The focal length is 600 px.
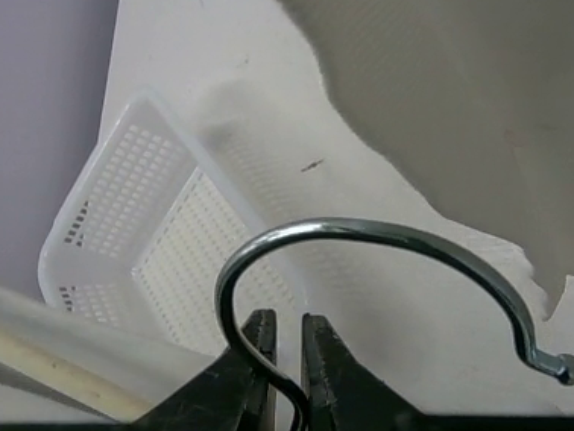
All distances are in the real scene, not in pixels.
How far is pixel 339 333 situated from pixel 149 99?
29.9 cm

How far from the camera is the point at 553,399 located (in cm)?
39.5

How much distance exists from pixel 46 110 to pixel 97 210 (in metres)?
0.267

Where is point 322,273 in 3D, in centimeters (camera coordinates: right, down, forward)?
(3.3, 5.4, 54.7)

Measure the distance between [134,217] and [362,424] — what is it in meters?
0.651

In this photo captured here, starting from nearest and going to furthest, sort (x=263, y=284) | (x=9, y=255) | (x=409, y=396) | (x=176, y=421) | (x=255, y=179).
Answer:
(x=176, y=421)
(x=409, y=396)
(x=263, y=284)
(x=255, y=179)
(x=9, y=255)

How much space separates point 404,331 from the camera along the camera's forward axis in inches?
18.88

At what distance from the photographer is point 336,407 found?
0.084 metres

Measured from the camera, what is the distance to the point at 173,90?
76.0 centimetres

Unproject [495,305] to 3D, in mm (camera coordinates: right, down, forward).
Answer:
(154, 67, 435)

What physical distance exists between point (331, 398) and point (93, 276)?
652 millimetres

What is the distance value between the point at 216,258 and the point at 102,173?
15.7 cm

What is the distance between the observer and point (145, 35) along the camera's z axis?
32.75 inches

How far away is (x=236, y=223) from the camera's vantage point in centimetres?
62.7

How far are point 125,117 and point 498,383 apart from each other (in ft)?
1.446

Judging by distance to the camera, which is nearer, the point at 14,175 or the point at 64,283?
the point at 64,283

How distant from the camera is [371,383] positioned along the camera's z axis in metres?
0.095

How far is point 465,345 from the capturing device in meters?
0.444

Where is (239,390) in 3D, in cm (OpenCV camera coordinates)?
(-0.7, 2.7, 9.2)

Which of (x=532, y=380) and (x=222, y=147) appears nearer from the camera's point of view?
(x=532, y=380)

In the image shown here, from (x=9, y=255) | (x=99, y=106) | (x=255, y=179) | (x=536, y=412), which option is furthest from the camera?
(x=99, y=106)

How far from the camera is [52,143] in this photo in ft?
2.843

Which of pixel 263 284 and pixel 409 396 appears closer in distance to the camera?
pixel 409 396
